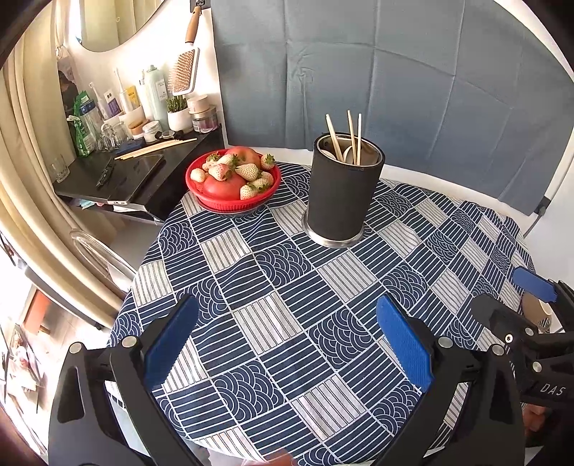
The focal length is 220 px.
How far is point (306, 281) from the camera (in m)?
0.334
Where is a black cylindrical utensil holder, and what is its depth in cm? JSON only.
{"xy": [343, 195], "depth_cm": 29.7}
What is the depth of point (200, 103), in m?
0.465
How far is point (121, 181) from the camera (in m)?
0.402
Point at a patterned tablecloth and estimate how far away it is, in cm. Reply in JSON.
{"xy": [280, 287], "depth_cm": 32.6}
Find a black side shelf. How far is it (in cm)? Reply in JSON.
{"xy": [173, 166], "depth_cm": 42.6}
